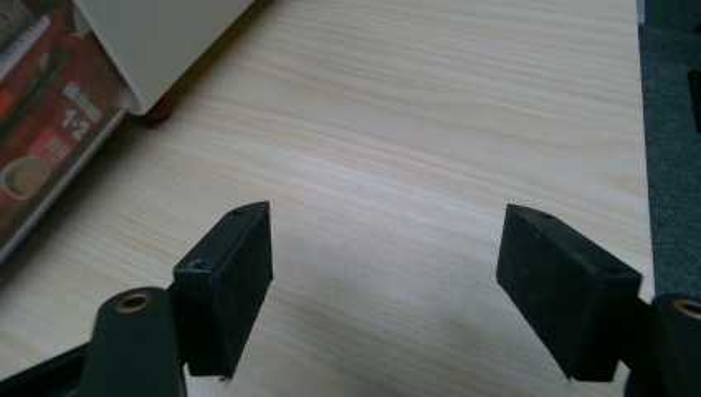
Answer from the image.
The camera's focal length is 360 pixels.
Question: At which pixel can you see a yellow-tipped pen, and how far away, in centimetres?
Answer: Not in view

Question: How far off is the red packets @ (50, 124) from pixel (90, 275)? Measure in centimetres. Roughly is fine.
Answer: Approx. 5 cm

